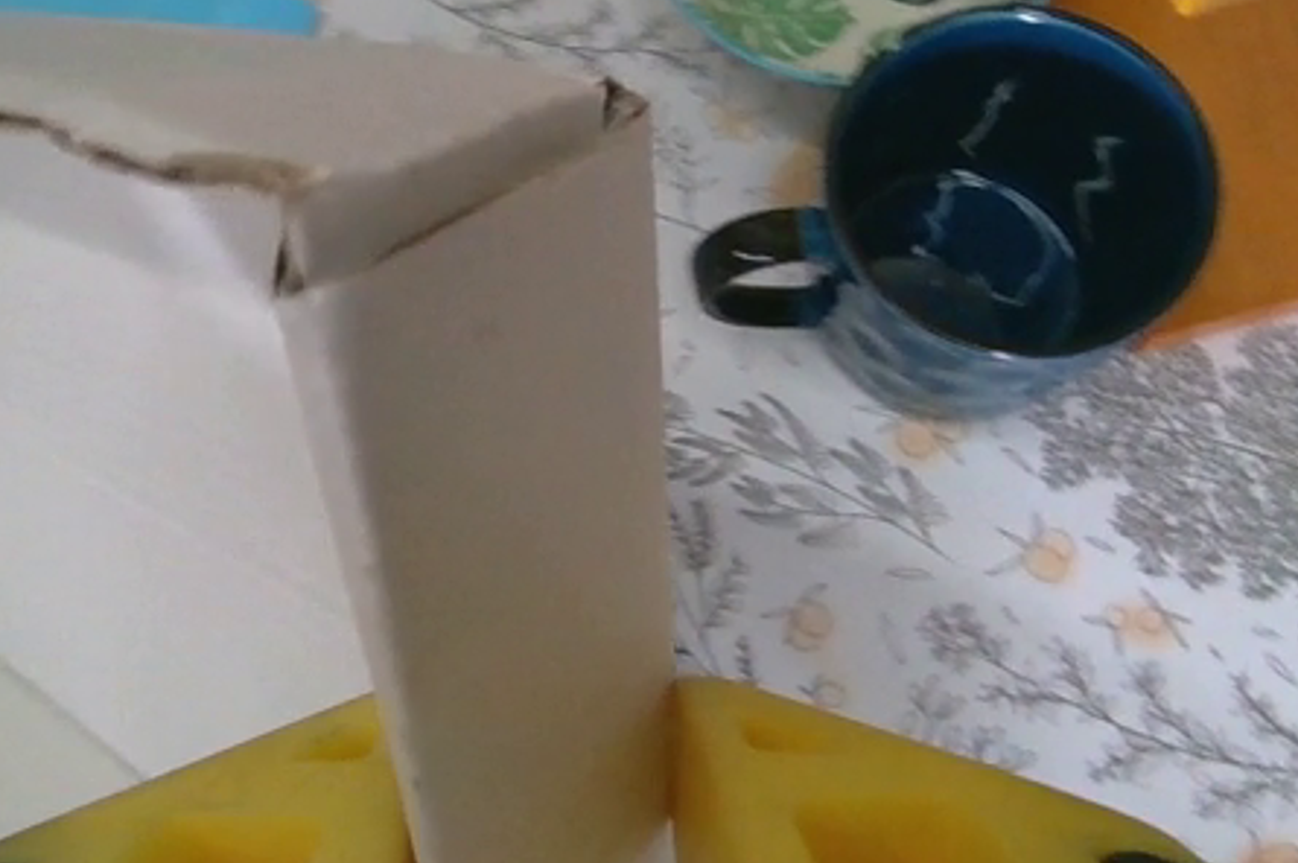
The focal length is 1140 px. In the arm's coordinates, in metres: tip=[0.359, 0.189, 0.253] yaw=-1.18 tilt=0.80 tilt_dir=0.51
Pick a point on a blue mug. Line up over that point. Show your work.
Blue mug: pixel (1013, 217)
Going straight down, the gripper lands at: (559, 736)
Offset right in the picture ≈ 0.112 m
Offset up in the picture ≈ 0.138 m
Picture right, in the arm's axes = (cos(yaw), sin(yaw)) = (cos(-1.18), sin(-1.18)) = (0.381, -0.925)
Picture up, in the arm's axes = (-sin(yaw), cos(yaw)) = (0.925, 0.381)
Move = offset right × picture right + offset up × picture up = 0.112 × (0.381, -0.925) + 0.138 × (0.925, 0.381) = (0.170, -0.051) m
Goal = tip + move = (0.359, 0.189) + (0.170, -0.051) = (0.529, 0.138) m
Distance to move = √(0.170² + (-0.051)²) = 0.177 m
Lined up before the move (within 0.02 m)? 0.177 ≥ 0.02, so no
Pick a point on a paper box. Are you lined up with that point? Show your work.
Paper box: pixel (403, 418)
Going straight down, the gripper lands at: (559, 736)
Offset right in the picture ≈ -0.003 m
Offset up in the picture ≈ 0.015 m
Picture right, in the arm's axes = (cos(yaw), sin(yaw)) = (cos(-1.18), sin(-1.18)) = (0.381, -0.925)
Picture up, in the arm's axes = (-sin(yaw), cos(yaw)) = (0.925, 0.381)
Move = offset right × picture right + offset up × picture up = -0.003 × (0.381, -0.925) + 0.015 × (0.925, 0.381) = (0.013, 0.008) m
Goal = tip + move = (0.359, 0.189) + (0.013, 0.008) = (0.372, 0.197) m
Distance to move = √(0.013² + 0.008²) = 0.015 m
Lined up (within 0.02 m)? 0.015 < 0.02, so yes
